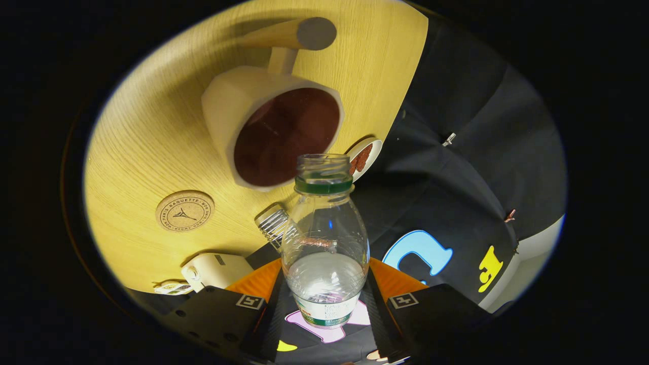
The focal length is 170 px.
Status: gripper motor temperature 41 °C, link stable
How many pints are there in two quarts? There are four pints in two quarts.
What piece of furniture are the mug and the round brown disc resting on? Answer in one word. Table
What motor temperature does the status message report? 41 °C
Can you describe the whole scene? A clear bottle with some liquid in it is in front of the camera, between two gripper fingers with orange parts. Behind it, a light mug with a reddish-brown inside, a round coaster-like disc and a white box rest on a wooden surface. Black fabric and colourful letter-like shapes are on the right and below.
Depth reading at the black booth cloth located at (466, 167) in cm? 74.9 cm.
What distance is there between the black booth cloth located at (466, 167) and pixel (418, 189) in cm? 44.6 cm.
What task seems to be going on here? A gripper seems to be holding or moving a clear bottle.
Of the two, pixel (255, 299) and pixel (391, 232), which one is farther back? Pixel (391, 232).
